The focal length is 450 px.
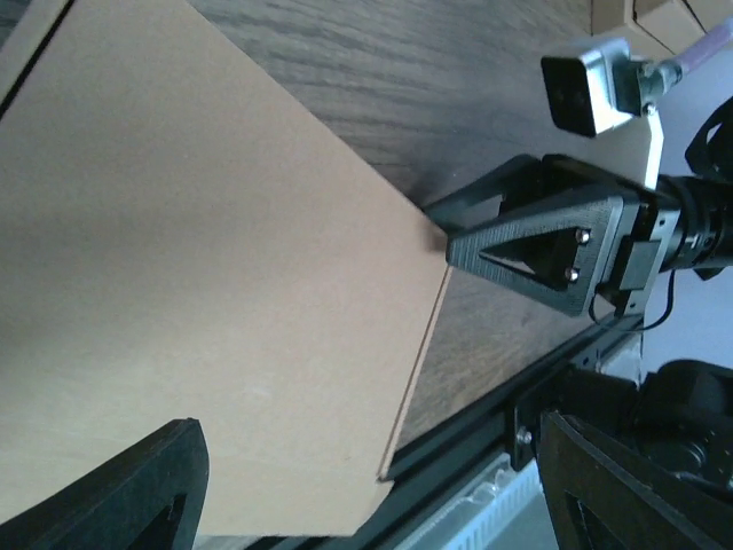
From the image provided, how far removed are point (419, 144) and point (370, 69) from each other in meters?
0.055

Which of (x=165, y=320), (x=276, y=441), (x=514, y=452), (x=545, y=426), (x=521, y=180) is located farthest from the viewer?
(x=514, y=452)

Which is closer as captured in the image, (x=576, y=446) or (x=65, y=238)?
(x=576, y=446)

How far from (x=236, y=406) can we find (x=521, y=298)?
284 millimetres

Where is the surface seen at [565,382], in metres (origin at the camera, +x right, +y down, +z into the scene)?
(0.183, 0.097, 0.421)

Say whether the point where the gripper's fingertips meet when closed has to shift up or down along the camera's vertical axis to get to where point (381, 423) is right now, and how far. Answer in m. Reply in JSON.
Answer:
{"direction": "down", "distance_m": 0.042}

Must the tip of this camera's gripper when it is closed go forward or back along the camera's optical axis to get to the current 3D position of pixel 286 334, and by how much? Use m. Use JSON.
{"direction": "forward", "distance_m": 0.083}

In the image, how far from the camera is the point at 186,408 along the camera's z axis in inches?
6.03

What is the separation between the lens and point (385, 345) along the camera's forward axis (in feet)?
0.745

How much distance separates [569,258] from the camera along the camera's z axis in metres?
0.221

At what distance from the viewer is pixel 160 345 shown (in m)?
0.144

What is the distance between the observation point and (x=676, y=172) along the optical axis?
59.8 cm

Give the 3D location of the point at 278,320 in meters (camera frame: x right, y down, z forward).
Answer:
(-0.036, 0.016, 0.175)

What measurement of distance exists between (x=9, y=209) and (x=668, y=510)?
0.151 m

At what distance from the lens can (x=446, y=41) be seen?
282 millimetres

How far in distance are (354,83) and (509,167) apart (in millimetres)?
103

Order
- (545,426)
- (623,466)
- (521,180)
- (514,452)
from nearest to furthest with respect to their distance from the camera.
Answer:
(623,466)
(545,426)
(521,180)
(514,452)

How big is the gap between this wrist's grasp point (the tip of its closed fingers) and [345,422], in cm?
12.8

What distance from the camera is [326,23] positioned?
8.50 inches

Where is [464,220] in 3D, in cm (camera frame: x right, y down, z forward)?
(5.7, -3.6, 27.6)

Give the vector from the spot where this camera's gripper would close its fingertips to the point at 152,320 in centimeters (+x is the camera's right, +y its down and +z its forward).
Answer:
(-7.0, -2.2, 4.7)

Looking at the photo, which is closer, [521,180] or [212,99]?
[212,99]

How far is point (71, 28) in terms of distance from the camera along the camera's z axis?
0.123 metres

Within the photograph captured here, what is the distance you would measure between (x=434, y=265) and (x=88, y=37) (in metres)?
0.176

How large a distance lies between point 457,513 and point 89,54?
34.8cm

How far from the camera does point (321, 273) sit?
18.6 cm

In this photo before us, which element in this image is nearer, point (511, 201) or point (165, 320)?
point (165, 320)
